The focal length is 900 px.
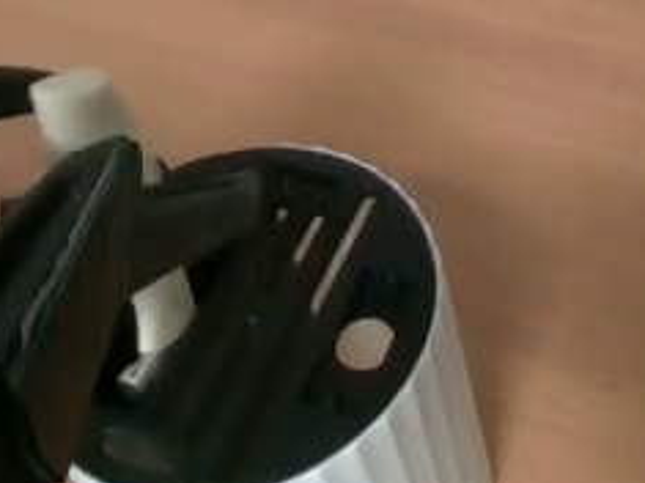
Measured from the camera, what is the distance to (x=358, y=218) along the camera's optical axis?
0.334 meters

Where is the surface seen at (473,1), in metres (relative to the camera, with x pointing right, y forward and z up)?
(0.123, 0.712, 0.196)

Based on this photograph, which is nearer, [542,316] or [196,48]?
[542,316]

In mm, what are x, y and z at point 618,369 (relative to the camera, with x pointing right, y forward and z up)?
(163, 483, -70)

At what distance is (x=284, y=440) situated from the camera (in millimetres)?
291

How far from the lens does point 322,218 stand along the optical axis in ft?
1.108

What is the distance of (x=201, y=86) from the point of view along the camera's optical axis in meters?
0.721

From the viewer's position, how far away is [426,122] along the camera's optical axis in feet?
2.094

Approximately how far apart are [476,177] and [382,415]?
33.3 cm

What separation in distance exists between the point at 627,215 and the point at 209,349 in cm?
33.0

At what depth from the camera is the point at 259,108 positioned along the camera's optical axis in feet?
2.268

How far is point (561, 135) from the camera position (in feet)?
1.973

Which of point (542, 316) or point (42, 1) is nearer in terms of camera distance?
point (542, 316)

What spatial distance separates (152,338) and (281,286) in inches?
1.85

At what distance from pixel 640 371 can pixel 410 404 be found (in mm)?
230

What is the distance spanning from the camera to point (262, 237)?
33.8 centimetres

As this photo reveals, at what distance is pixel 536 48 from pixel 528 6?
4.9cm

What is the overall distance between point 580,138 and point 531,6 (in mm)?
151

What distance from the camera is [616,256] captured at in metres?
0.529

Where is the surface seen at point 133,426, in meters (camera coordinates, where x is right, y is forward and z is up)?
(-0.060, 0.303, -0.060)

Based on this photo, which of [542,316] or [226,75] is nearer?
[542,316]
